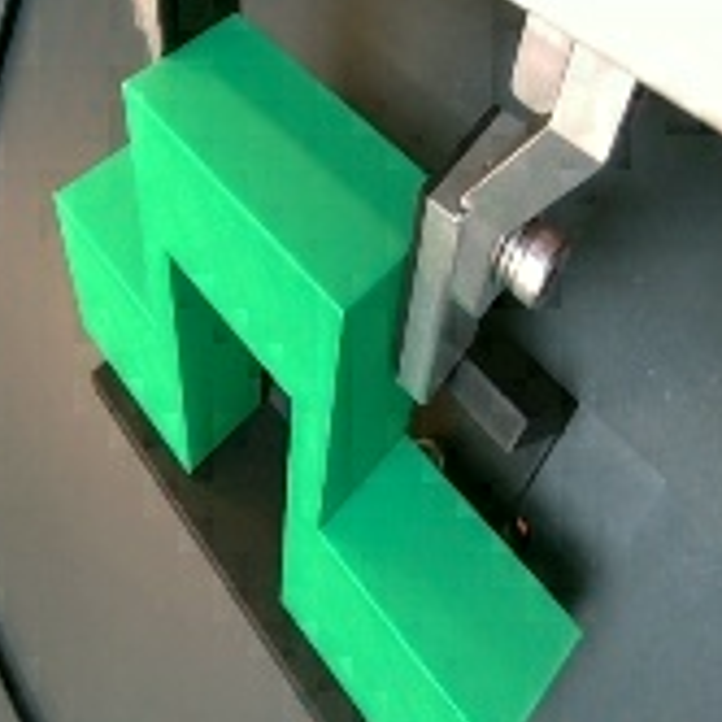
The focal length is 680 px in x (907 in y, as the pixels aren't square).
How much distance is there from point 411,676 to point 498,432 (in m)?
0.045

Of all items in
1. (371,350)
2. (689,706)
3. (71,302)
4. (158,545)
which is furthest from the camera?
(71,302)

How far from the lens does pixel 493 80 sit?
0.637ft

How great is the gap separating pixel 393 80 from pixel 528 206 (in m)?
0.113

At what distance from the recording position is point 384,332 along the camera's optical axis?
0.131m

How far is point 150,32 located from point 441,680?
122 mm

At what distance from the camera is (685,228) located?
0.173m

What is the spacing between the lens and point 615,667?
7.11 inches

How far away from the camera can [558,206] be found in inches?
7.35

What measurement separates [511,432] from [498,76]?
3.40 inches

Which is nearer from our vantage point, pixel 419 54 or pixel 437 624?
pixel 437 624

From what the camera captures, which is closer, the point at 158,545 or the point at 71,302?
the point at 158,545

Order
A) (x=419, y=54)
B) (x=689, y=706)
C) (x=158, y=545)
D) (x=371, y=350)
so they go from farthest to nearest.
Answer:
(x=158, y=545) > (x=419, y=54) > (x=689, y=706) > (x=371, y=350)

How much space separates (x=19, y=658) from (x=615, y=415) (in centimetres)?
27.2

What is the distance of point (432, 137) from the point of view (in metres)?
0.202

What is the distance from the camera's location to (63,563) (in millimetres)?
284

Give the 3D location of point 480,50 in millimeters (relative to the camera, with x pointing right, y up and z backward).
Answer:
(33, 65, -195)

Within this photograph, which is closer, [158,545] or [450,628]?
[450,628]

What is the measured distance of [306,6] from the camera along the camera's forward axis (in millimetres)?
222

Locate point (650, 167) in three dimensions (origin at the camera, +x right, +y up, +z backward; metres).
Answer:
(0.070, 0.035, -0.176)

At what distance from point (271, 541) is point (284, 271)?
0.094 meters

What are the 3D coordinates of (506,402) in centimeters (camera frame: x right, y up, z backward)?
(2.9, -0.6, -14.3)

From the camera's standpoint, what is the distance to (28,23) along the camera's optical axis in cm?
29.0
